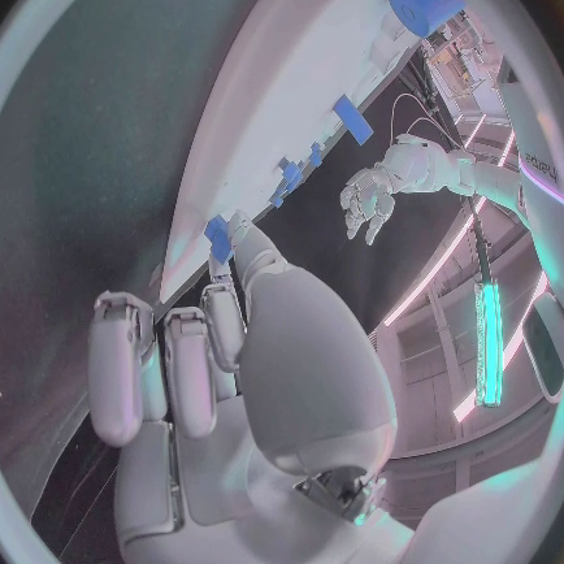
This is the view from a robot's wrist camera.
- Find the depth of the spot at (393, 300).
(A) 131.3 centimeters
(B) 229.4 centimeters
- (A) 131.3 centimeters
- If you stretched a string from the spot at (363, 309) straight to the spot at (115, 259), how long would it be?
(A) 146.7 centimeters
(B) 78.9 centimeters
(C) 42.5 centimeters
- (A) 146.7 centimeters
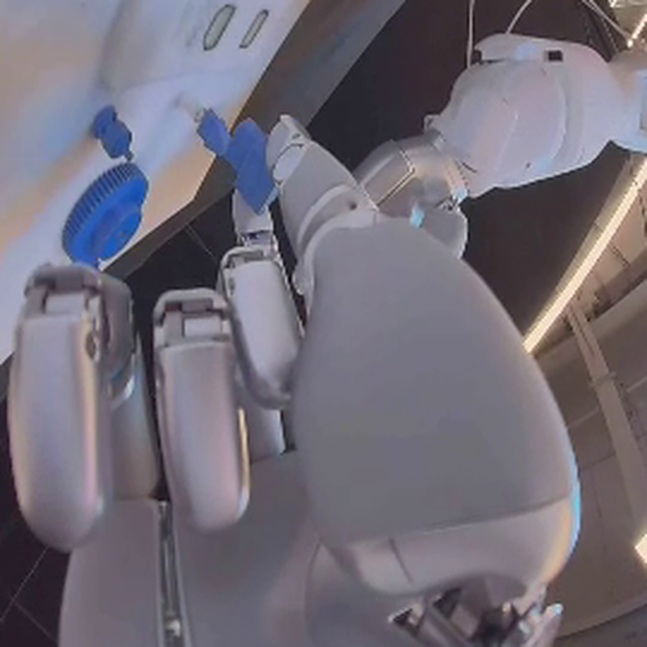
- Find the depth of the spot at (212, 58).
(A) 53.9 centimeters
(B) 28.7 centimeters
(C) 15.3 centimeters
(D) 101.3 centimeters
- (C) 15.3 centimeters
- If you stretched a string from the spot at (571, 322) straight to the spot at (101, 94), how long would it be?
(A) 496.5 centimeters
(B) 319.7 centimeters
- (B) 319.7 centimeters
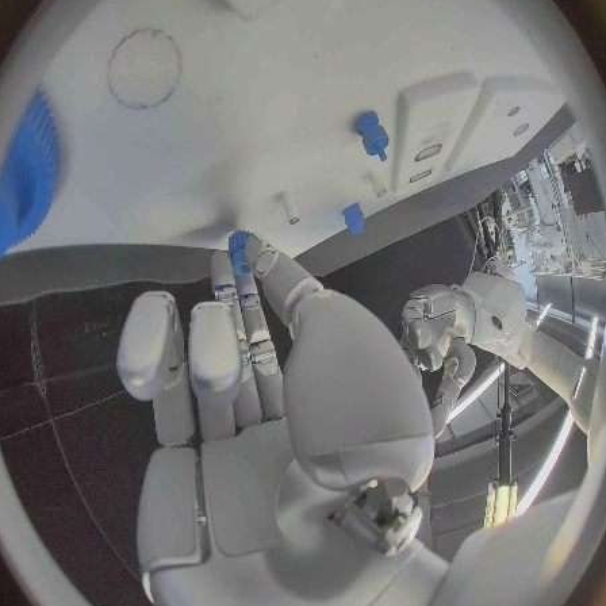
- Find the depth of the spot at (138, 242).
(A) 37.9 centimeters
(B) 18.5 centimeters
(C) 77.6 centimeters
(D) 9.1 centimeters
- (D) 9.1 centimeters
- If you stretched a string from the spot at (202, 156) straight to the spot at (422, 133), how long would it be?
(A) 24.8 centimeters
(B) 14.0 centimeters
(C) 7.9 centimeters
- (B) 14.0 centimeters
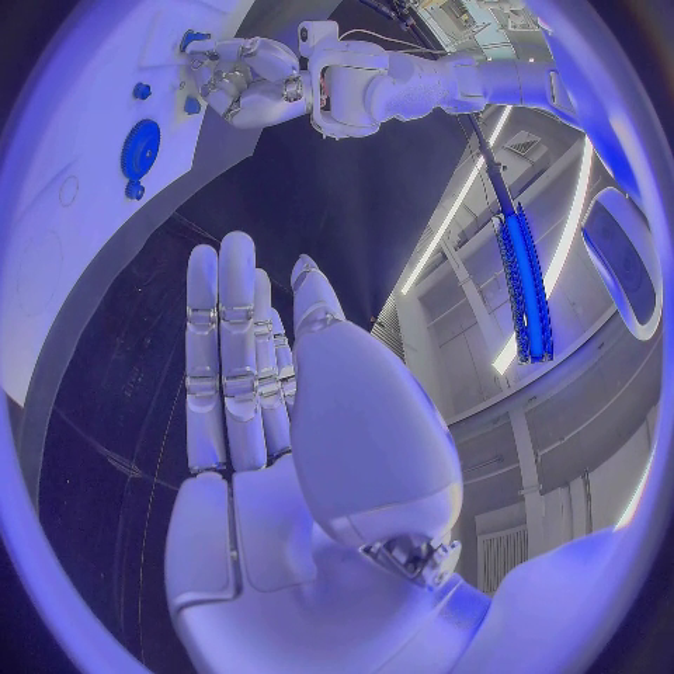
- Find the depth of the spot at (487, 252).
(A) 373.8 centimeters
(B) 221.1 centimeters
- (B) 221.1 centimeters
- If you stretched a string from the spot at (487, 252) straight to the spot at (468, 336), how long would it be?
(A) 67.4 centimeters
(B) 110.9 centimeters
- (B) 110.9 centimeters
